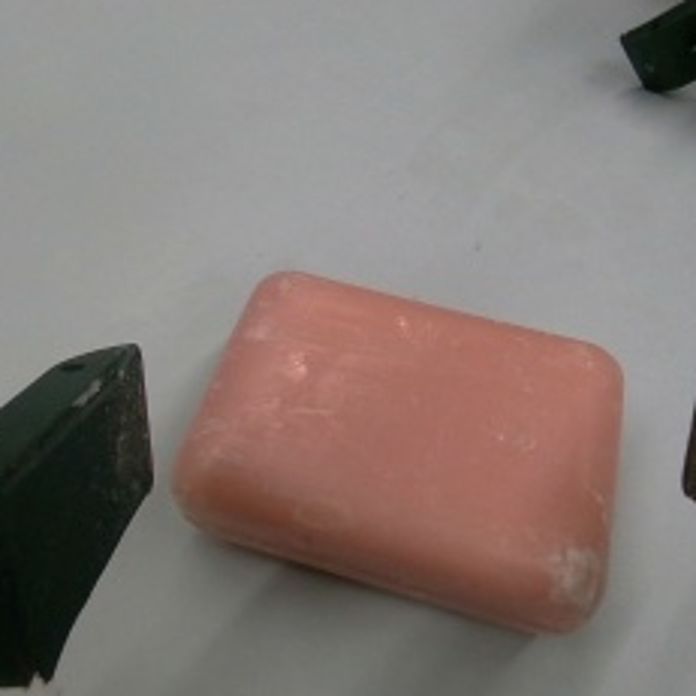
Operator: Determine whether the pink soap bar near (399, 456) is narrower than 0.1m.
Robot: Yes.
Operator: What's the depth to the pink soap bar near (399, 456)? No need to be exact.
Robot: 0.11m.
